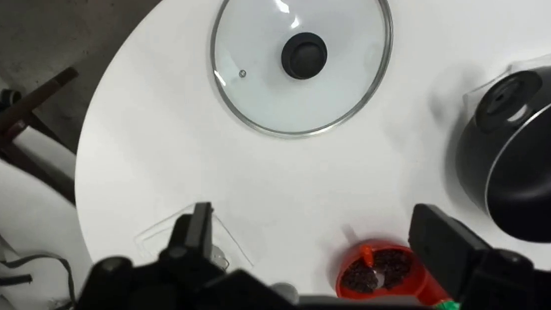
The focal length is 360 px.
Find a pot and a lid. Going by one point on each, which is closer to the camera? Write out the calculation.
Pot: pixel (514, 159), depth ≈ 54.8 cm
Lid: pixel (303, 65), depth ≈ 46.6 cm
Depths: 46.6 < 54.8
Answer: lid
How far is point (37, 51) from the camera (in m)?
1.204
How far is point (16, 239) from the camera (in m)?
0.849
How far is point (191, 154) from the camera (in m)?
0.579
